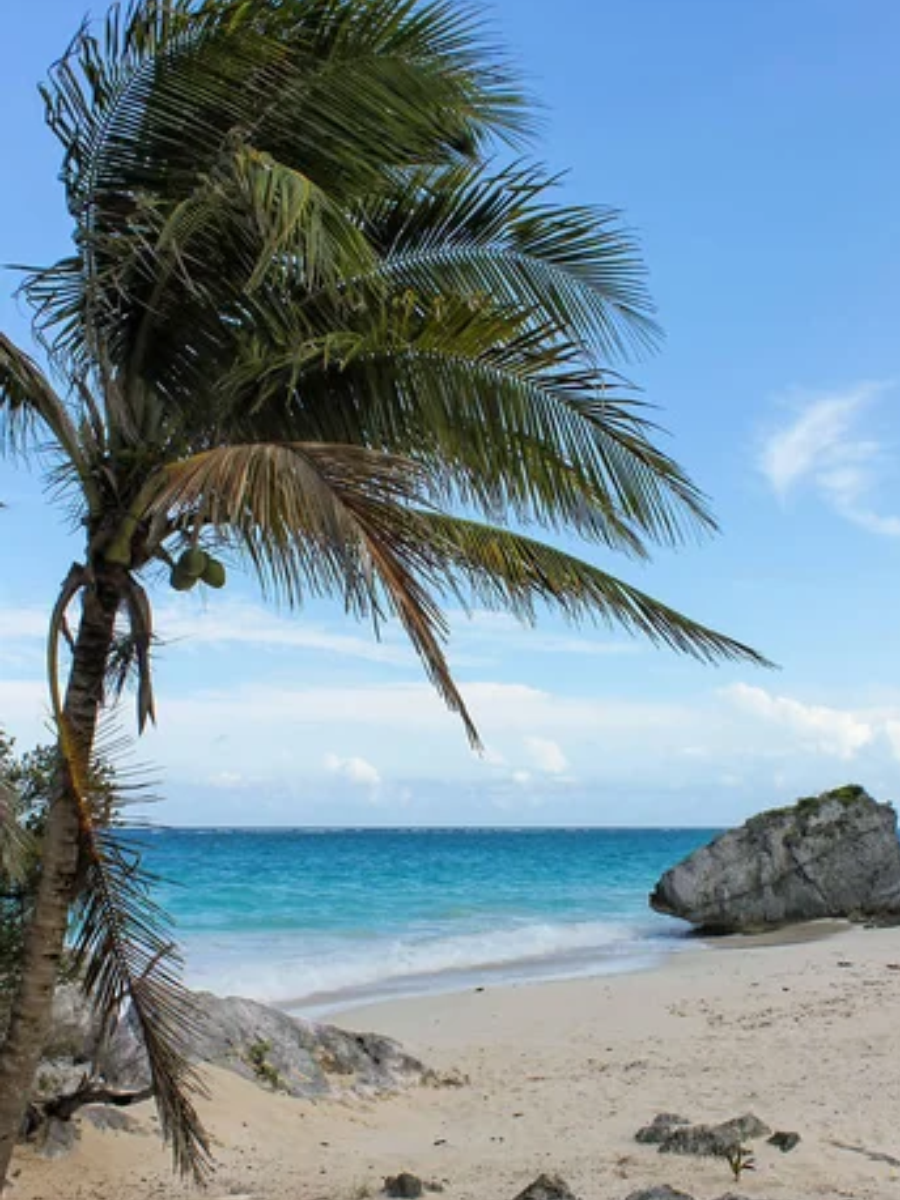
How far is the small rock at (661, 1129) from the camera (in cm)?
818.8
